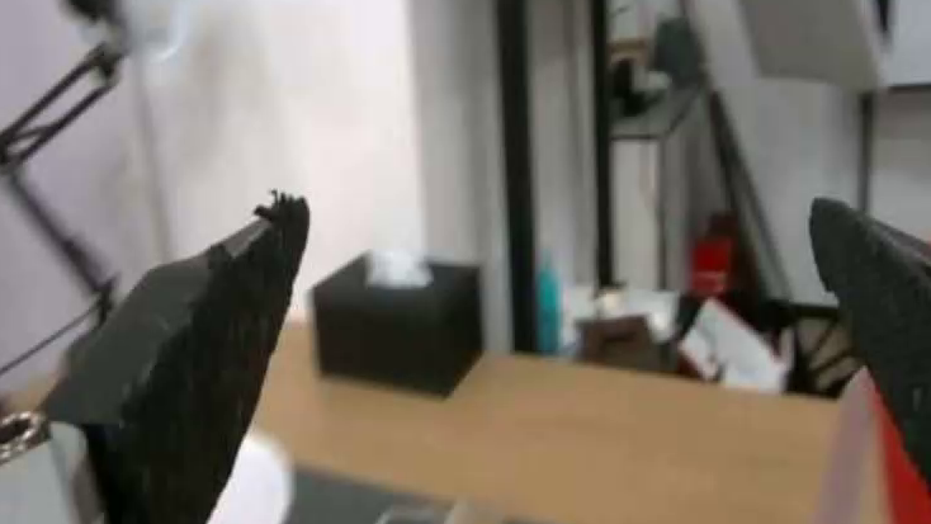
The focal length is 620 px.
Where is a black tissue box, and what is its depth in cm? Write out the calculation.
Position in the image: (395, 336)
Opposite edges: (315, 318), (481, 332)
Size in pixels = sqrt((481 - 315)^2 + (332 - 318)^2) = 167 px
Real size ≈ 21.4 cm
Distance = focal length * real size / size in pixels = 620 * 21.4 / 167 = 79.4 cm
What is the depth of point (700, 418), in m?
0.693
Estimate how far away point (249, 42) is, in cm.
90.7
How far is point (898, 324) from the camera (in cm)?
9.8
